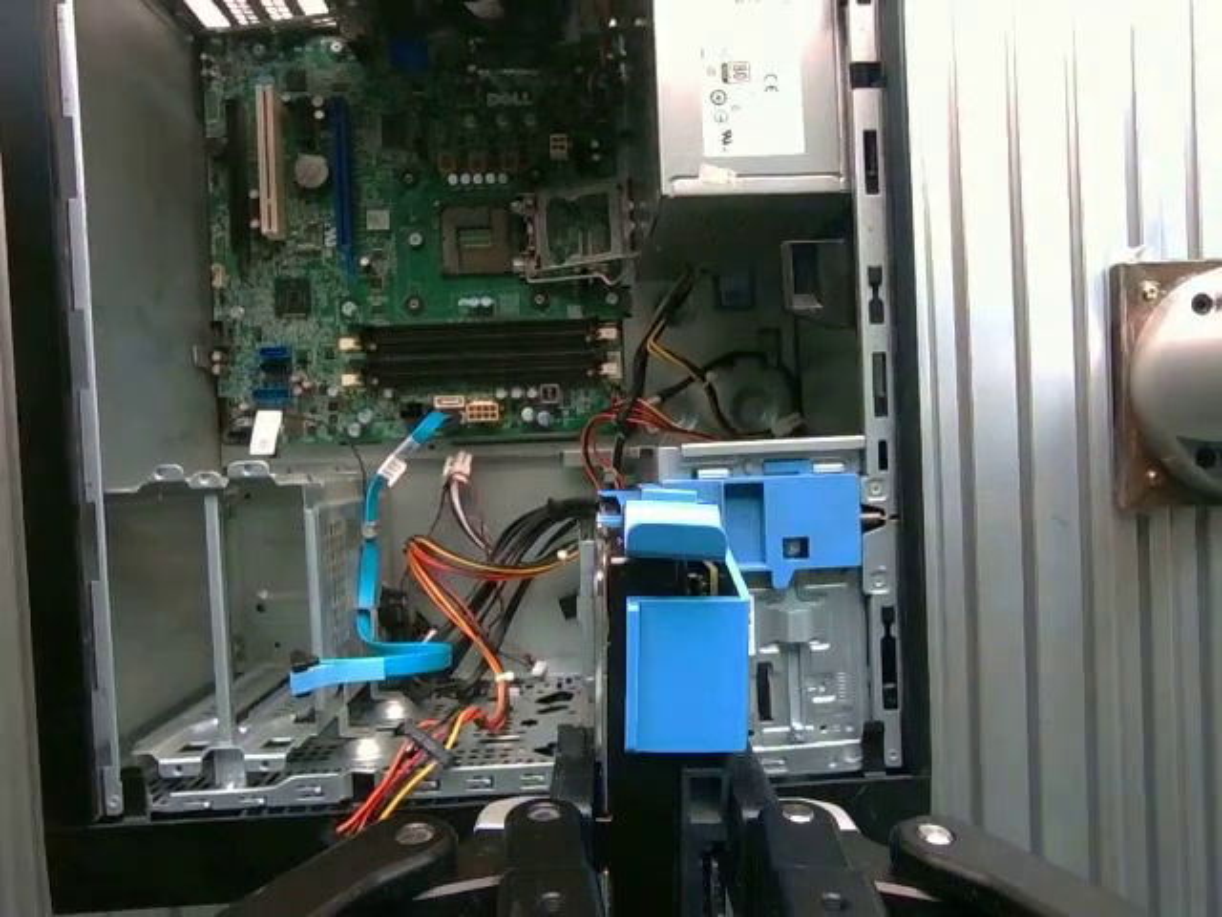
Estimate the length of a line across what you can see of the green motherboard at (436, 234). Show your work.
Actual size ~ 24.6 cm
Endpoints: (211, 243), (626, 227)
Size in the image = sqrt((626 - 211)**2 + (243 - 227)**2) = 415 px
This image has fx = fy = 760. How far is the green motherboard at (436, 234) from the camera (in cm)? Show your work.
Depth = focal length * actual size / size in the image = 760 * 24.6 / 415 = 45.1 cm
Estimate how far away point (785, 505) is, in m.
0.308
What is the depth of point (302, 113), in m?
0.443
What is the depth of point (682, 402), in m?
0.470
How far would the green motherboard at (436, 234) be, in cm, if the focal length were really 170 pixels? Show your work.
Depth = focal length * actual size / size in the image = 170 * 24.6 / 415 = 10.1 cm
